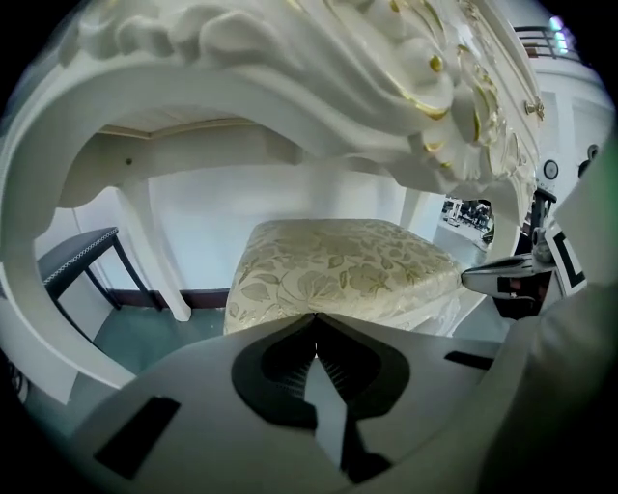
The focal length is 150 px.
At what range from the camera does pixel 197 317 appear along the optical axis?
45.5 centimetres

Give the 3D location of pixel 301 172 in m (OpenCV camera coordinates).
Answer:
(-0.030, -0.223, 0.417)

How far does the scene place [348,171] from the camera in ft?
1.51

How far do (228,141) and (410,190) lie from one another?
0.61m

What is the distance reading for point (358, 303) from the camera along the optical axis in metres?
0.12

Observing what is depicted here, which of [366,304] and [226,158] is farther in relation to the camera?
[226,158]

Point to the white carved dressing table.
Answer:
[290, 77]

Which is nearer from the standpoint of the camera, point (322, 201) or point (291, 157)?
point (291, 157)

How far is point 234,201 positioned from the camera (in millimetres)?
388

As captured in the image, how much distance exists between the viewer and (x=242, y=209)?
40.8 cm

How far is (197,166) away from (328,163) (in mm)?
385

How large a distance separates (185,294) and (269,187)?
0.51 meters

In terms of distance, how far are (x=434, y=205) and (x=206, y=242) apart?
1057 millimetres

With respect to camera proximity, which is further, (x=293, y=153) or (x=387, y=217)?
(x=387, y=217)

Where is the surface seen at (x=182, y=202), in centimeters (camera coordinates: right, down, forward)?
(-37.1, -12.4, 33.2)

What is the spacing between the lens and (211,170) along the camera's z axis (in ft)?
1.07

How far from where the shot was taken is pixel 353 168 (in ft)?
1.51

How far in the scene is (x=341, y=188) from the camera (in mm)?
483

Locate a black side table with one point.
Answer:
[77, 253]
